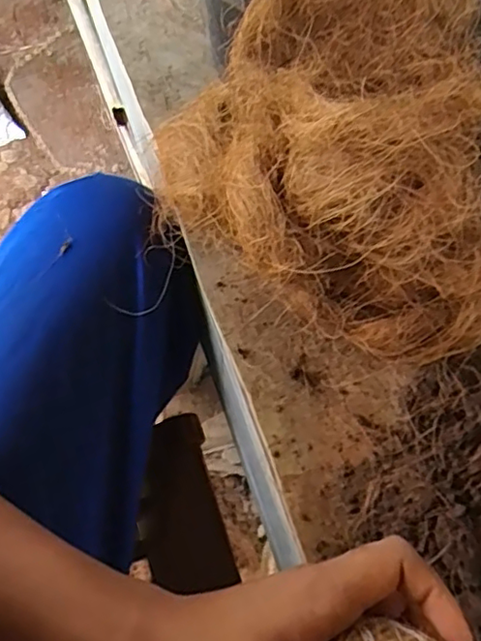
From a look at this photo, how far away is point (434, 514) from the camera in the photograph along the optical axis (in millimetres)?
381

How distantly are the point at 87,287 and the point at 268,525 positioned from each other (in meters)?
0.209

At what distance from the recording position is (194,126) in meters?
0.435

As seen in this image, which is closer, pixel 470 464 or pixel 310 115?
pixel 310 115

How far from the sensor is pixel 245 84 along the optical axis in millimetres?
379

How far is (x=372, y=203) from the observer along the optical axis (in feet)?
1.157

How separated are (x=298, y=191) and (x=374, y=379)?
5.82 inches

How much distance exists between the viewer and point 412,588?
29.1cm

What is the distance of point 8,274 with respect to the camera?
1.417 feet

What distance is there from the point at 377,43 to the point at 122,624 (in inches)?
14.20

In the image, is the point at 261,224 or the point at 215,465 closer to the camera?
the point at 261,224

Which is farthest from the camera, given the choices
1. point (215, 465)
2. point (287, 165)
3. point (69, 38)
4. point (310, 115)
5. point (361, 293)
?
point (69, 38)

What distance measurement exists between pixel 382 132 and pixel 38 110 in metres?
1.169

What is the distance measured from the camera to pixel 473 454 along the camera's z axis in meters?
0.408

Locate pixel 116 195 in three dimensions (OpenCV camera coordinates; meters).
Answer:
(-0.097, -0.098, 0.459)

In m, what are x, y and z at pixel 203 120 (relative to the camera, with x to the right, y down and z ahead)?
(-0.027, -0.147, 0.431)

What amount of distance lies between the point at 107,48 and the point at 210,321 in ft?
1.059

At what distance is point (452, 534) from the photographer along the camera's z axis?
374mm

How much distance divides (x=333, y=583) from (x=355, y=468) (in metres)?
0.134

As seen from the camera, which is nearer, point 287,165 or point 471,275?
point 287,165

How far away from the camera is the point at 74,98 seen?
128.2cm

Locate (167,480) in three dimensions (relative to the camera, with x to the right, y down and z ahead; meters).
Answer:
(-0.065, 0.141, 0.554)

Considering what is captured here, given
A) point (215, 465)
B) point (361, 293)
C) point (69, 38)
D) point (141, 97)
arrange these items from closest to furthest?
1. point (361, 293)
2. point (141, 97)
3. point (215, 465)
4. point (69, 38)
